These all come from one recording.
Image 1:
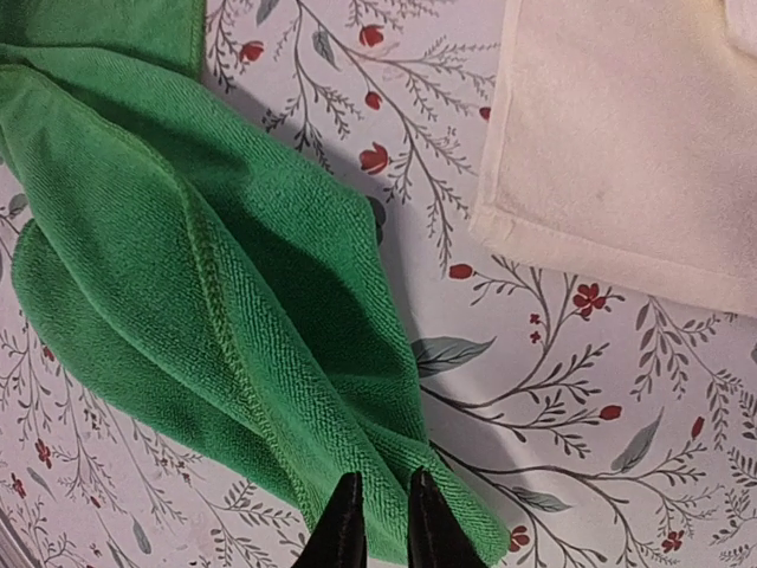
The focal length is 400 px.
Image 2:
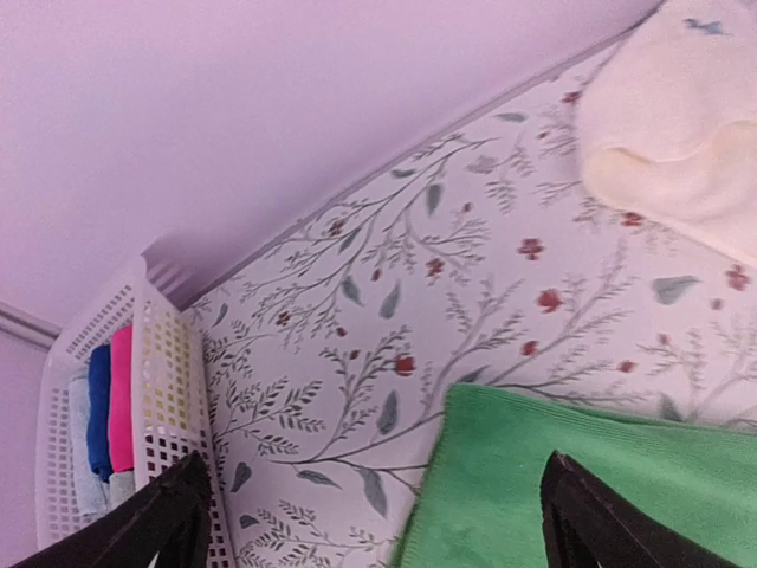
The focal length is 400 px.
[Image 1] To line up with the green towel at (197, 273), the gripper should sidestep left.
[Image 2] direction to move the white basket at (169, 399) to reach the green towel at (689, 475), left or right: right
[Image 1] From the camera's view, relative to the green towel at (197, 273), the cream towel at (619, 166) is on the right.
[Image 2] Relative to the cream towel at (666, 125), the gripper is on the left.
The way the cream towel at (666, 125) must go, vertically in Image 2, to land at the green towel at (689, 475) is down.
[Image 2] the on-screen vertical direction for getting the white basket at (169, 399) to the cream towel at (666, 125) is up
